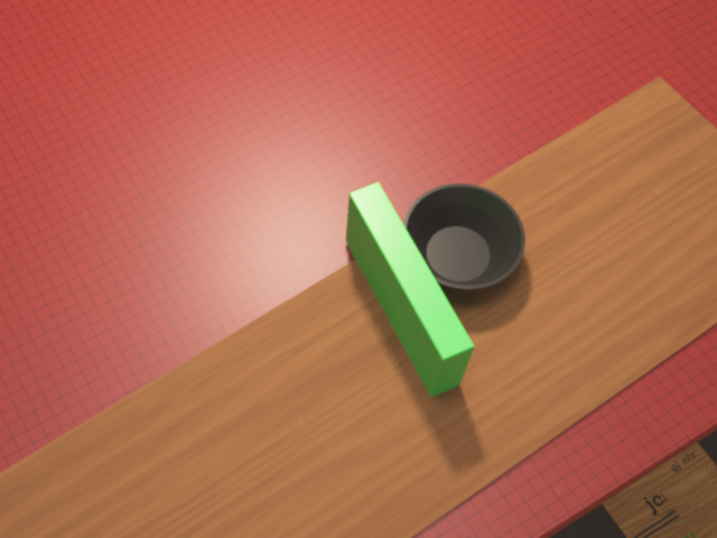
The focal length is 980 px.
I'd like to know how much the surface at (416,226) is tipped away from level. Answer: Approximately 57°.
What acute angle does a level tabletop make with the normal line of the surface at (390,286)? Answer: Approximately 0°.
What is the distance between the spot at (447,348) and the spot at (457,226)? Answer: Approximately 15.5 cm.
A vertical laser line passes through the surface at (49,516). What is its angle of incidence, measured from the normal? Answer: Approximately 0°.
